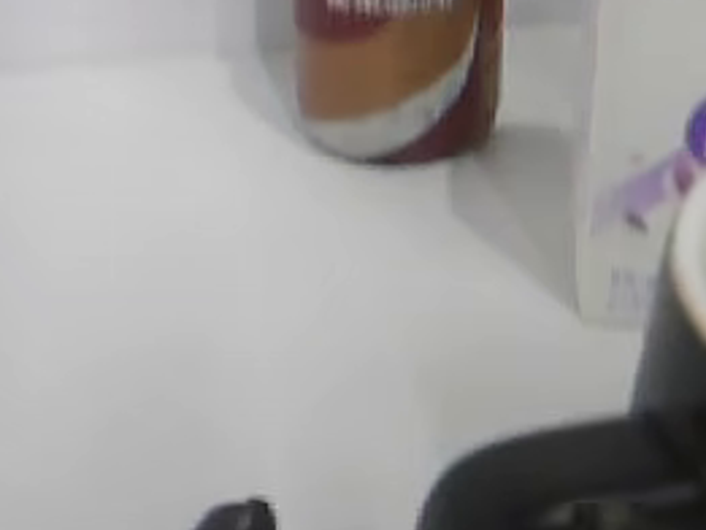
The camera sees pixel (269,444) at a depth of 258 millimeters.
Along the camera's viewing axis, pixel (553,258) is 313 millimeters out.
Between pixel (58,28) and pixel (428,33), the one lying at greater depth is pixel (58,28).
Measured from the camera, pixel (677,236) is 158 millimeters away.
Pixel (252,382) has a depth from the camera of 275 millimeters.
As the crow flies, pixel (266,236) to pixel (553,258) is 70 millimeters.
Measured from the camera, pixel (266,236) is 324 millimeters away.
